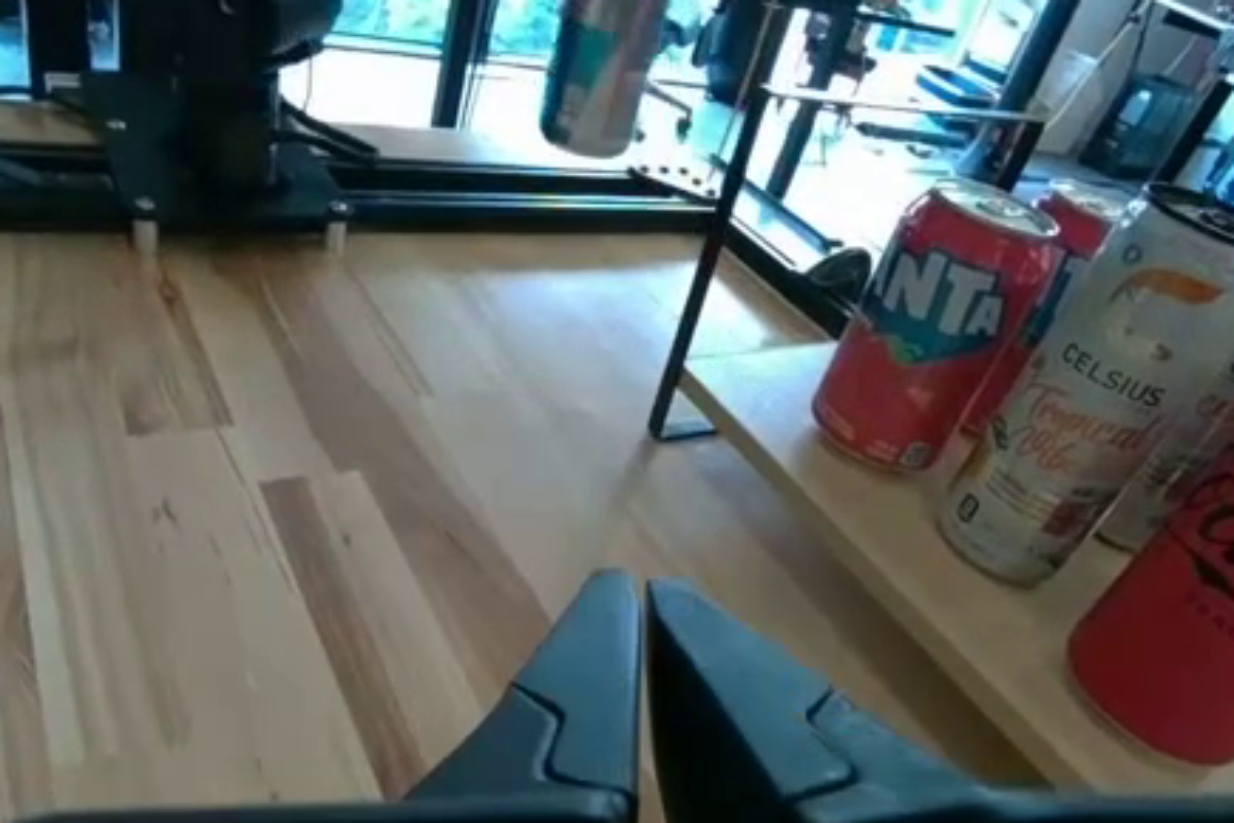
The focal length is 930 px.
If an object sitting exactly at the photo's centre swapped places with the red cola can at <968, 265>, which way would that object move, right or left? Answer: right
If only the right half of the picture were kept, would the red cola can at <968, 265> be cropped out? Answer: no
